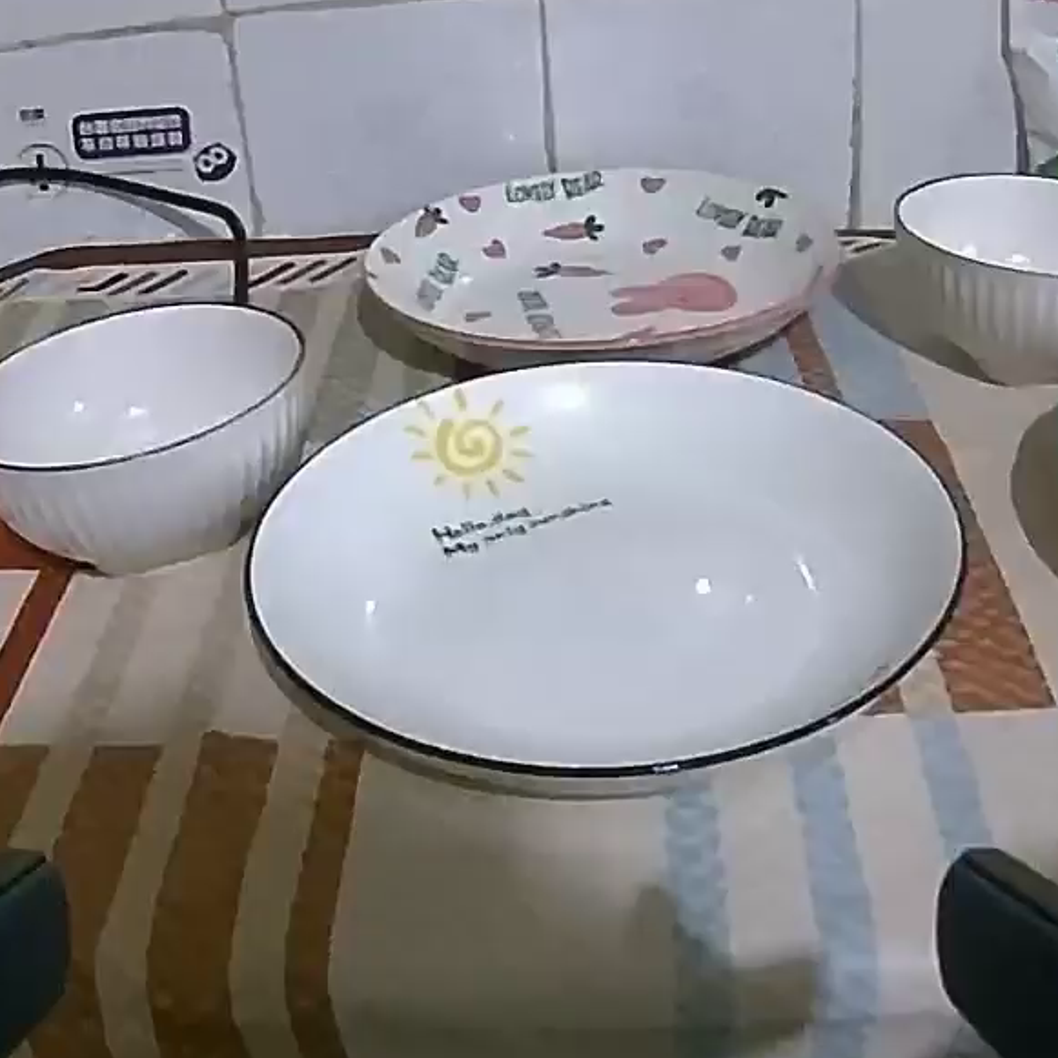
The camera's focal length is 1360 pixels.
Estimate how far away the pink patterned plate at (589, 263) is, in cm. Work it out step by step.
Real size ≈ 19.9 cm
Opposite edges: (366, 273), (836, 260)
Size in the image = √((836 − 366)² + (273 − 260)²) = 470 px
Distance from the camera = focal length × real size / size in the image = 1360 × 19.9 / 470 = 57.6 cm
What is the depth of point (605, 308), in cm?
57.2
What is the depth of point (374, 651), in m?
0.381
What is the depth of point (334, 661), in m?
0.362
